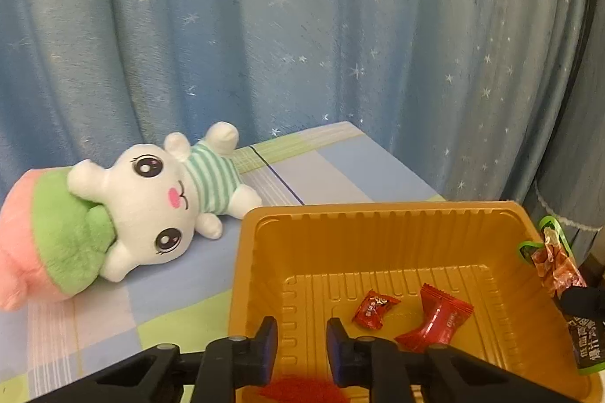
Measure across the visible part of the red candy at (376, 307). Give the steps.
Physical span ≈ 3.3 cm
Opposite edges: (364, 327), (385, 295)
Span in pixels = √((385 - 364)² + (327 - 295)²) = 38 px
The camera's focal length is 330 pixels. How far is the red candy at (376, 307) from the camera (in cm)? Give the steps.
Distance = focal length · physical span / span in pixels = 330 · 3.3 / 38 = 28.7 cm
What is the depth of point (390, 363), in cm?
8.6
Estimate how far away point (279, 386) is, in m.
0.236
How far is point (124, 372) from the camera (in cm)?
7.8
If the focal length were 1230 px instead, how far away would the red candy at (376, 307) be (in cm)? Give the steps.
Distance = focal length · physical span / span in pixels = 1230 · 3.3 / 38 = 106.8 cm
